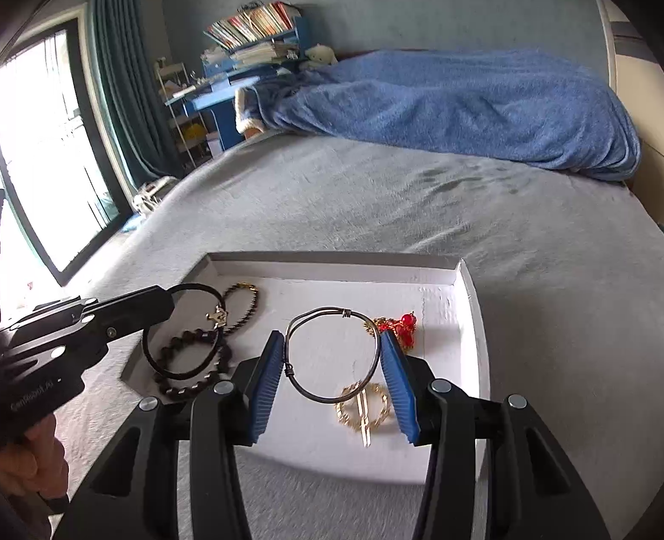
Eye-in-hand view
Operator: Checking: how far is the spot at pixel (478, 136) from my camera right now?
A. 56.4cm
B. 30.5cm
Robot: A
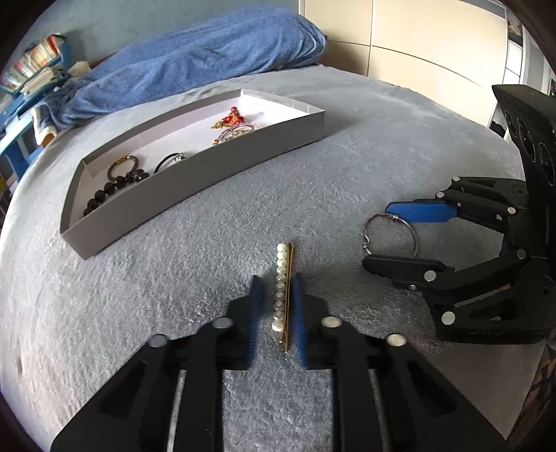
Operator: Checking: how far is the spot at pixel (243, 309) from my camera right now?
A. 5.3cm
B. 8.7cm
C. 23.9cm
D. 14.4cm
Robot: B
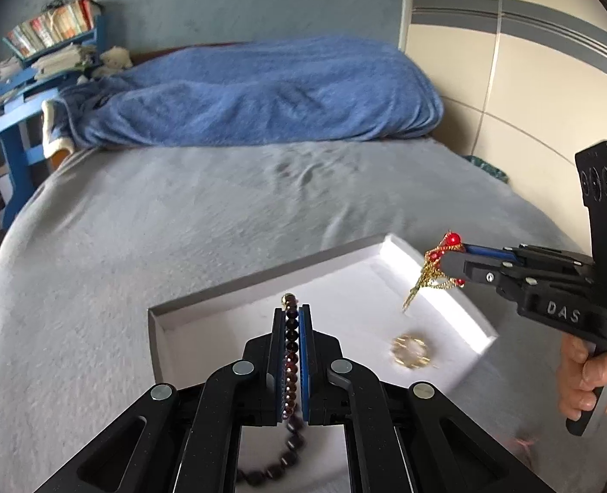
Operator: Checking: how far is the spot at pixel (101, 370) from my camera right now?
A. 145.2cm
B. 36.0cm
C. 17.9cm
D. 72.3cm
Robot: C
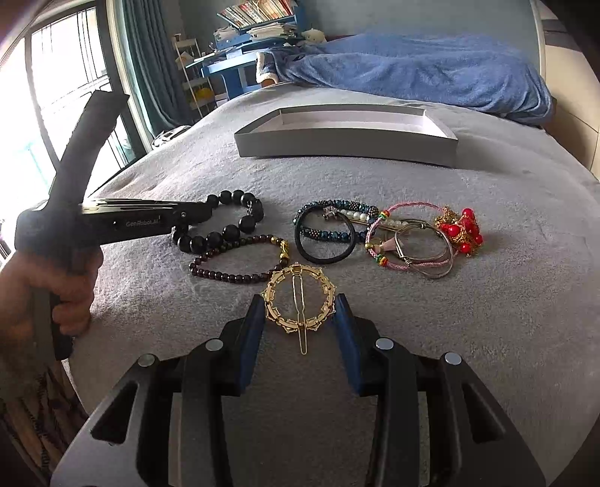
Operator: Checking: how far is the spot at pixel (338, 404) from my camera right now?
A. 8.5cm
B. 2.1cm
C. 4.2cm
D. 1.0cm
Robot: A
